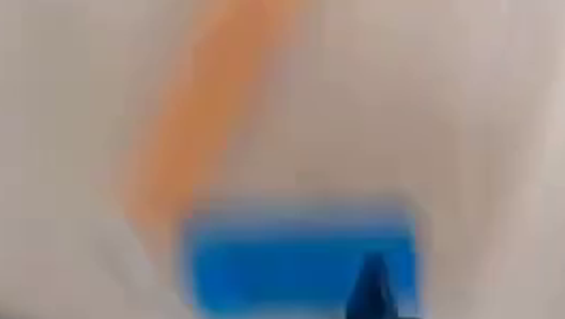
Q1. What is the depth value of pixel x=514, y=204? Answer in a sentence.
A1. Pixel x=514, y=204 lies at roughly 15.4 cm from the camera.

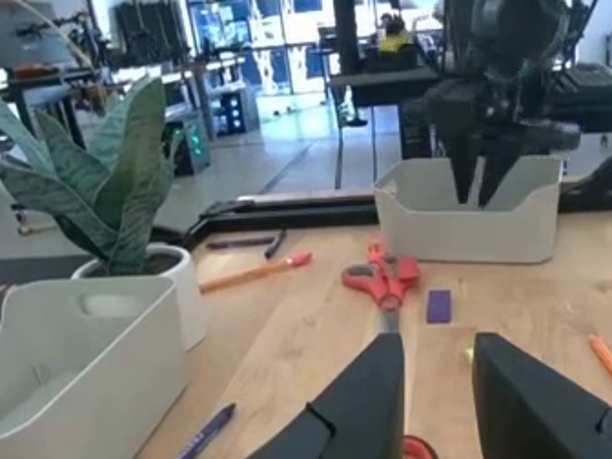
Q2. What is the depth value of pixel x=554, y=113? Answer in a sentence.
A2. Pixel x=554, y=113 lies at roughly 105.3 cm from the camera.

